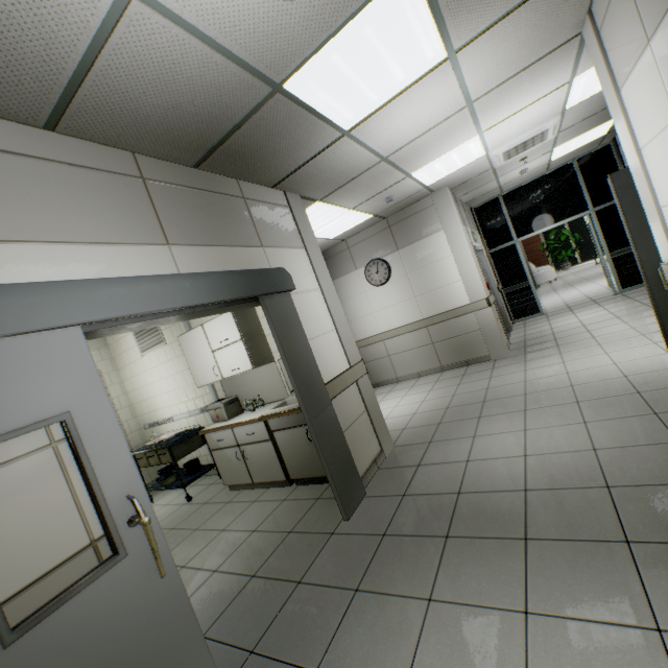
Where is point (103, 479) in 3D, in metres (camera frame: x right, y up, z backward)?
(-1.10, -0.70, -1.60)

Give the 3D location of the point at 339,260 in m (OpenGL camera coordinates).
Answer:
(0.13, 1.63, -7.39)

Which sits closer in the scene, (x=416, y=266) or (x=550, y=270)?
(x=416, y=266)

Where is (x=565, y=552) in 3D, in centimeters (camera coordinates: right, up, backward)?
(130, -123, -188)

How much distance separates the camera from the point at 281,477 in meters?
4.09

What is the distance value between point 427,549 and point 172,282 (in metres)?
2.48

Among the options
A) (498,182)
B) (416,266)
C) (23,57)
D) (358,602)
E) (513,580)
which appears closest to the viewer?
(23,57)

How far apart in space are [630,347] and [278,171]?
495 centimetres

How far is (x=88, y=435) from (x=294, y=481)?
113 inches

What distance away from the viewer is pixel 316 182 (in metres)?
3.89

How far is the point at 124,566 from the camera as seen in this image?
1.57m

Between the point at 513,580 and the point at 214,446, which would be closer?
the point at 513,580

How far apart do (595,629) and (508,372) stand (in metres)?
4.16

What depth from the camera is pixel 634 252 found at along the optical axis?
318 centimetres

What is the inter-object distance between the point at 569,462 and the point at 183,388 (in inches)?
210

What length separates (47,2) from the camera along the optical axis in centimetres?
135

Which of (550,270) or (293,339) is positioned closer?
(293,339)

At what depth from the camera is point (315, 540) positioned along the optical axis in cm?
286

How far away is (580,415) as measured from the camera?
3.22 m

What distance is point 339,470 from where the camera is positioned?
306 cm

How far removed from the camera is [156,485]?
534cm

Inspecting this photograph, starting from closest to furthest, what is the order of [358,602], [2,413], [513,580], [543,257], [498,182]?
[2,413]
[513,580]
[358,602]
[498,182]
[543,257]

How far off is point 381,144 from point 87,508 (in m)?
3.87
